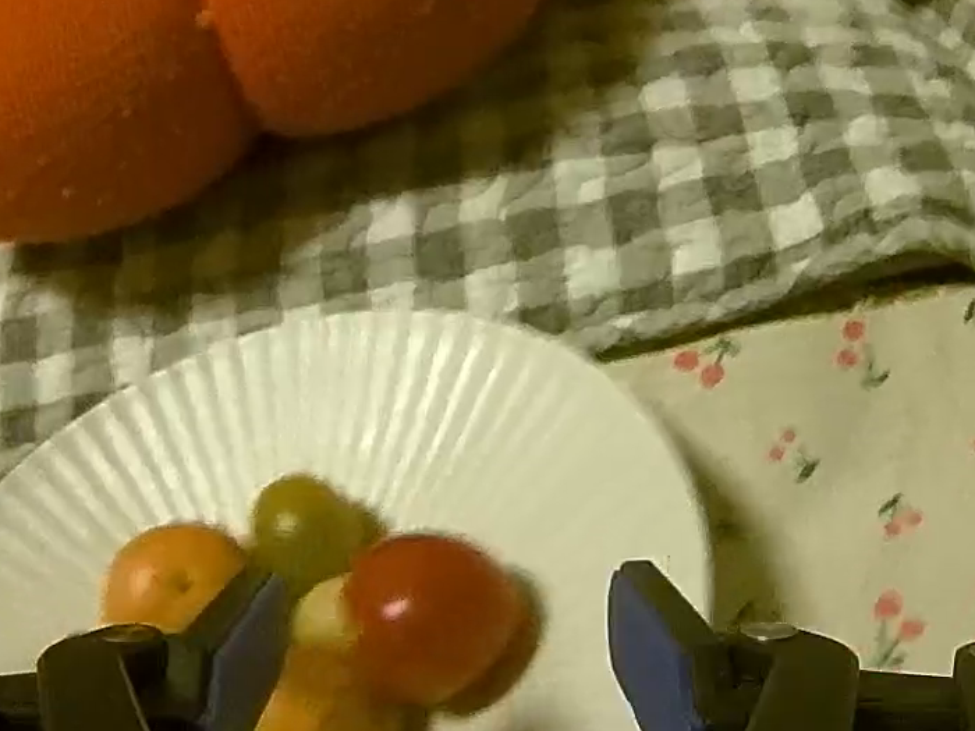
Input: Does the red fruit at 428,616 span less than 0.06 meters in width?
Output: yes
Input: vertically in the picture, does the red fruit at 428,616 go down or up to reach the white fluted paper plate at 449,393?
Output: up
